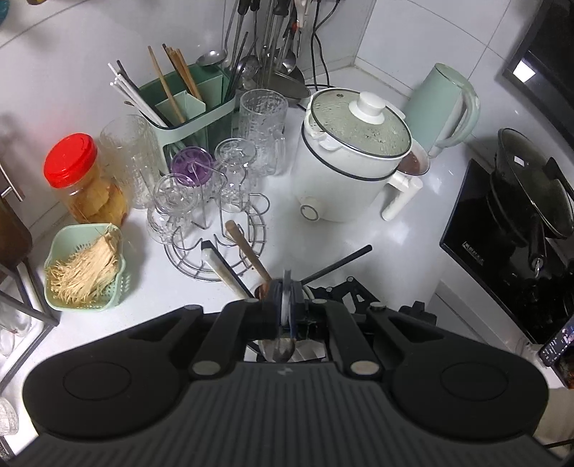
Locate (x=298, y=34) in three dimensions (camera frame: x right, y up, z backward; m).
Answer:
(0.024, 0.351, -0.399)

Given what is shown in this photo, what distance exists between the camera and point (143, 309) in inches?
13.83

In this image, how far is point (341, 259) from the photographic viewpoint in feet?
1.466

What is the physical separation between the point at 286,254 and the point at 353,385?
38.6 cm

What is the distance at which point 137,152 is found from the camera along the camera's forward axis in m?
0.328

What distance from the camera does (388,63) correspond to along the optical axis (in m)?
0.766

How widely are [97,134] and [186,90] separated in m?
0.165

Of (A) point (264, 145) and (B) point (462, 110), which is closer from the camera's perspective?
(A) point (264, 145)

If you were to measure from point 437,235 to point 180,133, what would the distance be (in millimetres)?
532

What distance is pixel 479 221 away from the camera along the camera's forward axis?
1.799 ft

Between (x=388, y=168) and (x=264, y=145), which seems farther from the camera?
(x=264, y=145)

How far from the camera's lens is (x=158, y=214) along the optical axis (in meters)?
0.334

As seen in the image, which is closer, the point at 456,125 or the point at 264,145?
the point at 264,145

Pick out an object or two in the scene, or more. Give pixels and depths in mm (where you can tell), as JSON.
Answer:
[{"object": "white electric pot", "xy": [344, 158], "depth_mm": 348}, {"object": "red-lidded jar", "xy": [83, 180], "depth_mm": 288}, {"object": "green utensil caddy", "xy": [187, 108], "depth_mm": 385}, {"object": "wooden handle", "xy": [248, 250]}, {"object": "thin white utensil handle", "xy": [286, 305]}, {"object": "wok", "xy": [520, 216]}]

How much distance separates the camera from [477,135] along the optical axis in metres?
0.707

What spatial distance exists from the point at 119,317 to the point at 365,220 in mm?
460

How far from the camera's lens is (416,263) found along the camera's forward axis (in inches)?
18.56

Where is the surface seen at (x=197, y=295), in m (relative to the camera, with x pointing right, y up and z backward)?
(-0.130, -0.100, -0.380)
